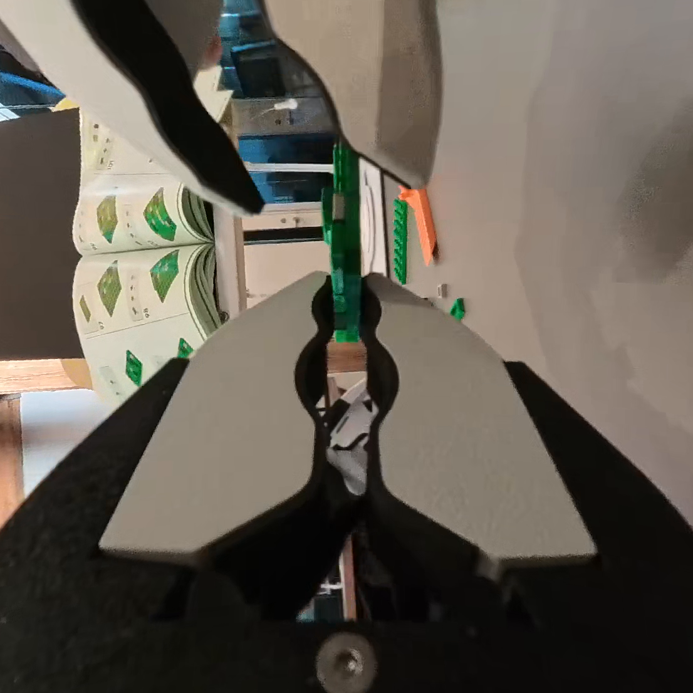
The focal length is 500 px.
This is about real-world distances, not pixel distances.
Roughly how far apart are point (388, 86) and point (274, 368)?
5.3cm

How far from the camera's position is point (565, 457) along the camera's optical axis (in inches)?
3.08

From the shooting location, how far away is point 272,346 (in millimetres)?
99

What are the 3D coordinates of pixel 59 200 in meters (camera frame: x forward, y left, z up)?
(0.565, 0.332, 0.172)

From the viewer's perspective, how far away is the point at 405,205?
1.222 ft

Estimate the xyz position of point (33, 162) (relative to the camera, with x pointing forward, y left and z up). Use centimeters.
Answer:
(56.9, 36.6, 21.9)

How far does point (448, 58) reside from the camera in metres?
0.242

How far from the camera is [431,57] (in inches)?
3.24

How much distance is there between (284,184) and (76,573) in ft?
13.799

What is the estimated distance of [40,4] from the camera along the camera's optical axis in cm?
9.1

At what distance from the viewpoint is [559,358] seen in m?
0.156

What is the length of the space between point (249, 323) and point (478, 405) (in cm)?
4.9

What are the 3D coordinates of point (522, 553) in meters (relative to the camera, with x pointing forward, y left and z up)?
(0.066, -0.022, -0.025)

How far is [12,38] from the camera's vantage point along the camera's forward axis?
0.099 meters

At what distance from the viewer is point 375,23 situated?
0.073 metres
